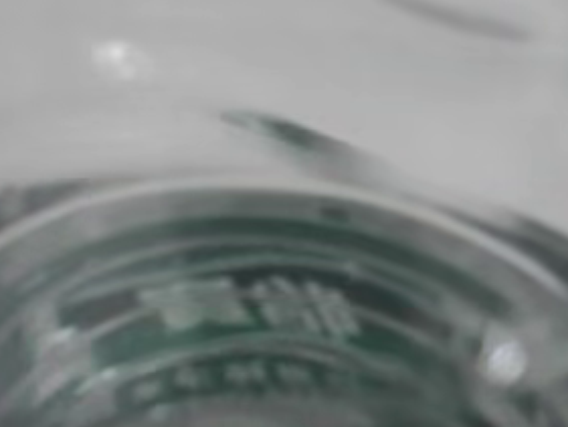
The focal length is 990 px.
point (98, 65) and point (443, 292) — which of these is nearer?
point (443, 292)

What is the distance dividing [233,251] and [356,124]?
0.324 ft

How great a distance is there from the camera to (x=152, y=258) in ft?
0.826

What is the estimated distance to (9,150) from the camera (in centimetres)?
29.0

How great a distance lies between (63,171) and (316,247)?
0.252 feet

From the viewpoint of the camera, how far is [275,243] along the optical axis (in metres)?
0.267

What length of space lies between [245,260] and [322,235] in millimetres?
28

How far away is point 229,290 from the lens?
0.245 metres

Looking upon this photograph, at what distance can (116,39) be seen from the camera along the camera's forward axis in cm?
37.2

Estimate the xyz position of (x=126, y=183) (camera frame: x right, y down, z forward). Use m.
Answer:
(-0.045, -0.009, 0.284)

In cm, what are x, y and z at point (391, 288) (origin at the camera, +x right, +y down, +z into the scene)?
(2.7, 1.9, 25.8)

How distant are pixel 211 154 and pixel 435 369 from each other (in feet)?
0.356

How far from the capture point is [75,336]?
219 millimetres

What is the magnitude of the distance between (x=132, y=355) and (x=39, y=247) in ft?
0.159

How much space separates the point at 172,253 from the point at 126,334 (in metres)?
0.037

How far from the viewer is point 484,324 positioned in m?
0.251

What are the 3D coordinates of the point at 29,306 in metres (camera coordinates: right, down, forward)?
(-0.059, 0.022, 0.226)

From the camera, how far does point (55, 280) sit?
23.7 cm

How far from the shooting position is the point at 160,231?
0.866 ft
